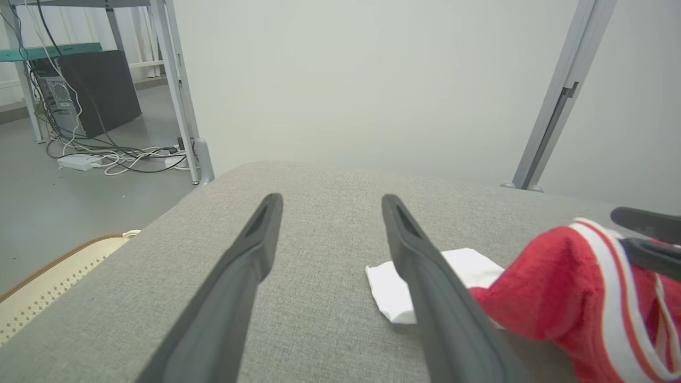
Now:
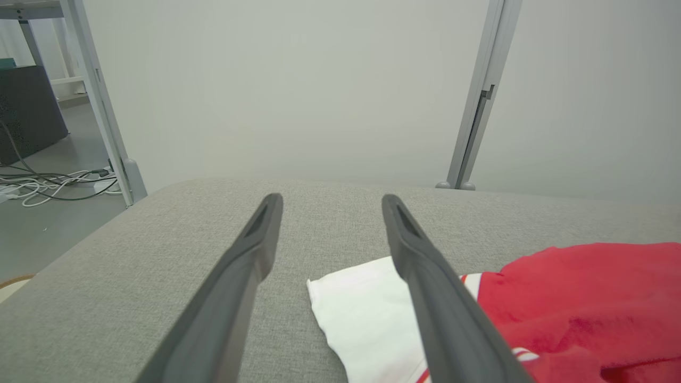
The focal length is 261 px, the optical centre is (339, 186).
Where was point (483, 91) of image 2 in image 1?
[564, 89]
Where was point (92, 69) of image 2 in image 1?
[173, 54]
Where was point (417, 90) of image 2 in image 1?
[490, 83]
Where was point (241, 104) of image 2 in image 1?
[307, 91]
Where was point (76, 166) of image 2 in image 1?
[148, 143]
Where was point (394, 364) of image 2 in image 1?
hidden
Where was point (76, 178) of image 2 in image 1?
[149, 154]
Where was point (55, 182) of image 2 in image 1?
[132, 155]
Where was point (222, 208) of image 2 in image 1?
[298, 188]
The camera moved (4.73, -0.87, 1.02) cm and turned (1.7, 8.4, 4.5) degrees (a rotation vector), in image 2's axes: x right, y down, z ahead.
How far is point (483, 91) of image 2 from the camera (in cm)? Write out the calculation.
In image 1: (564, 89)
Lens distortion: too large to triangulate
Depth ≈ 62.2 cm
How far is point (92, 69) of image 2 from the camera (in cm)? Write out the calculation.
In image 1: (173, 54)
Lens distortion: too large to triangulate
Depth ≈ 68.1 cm
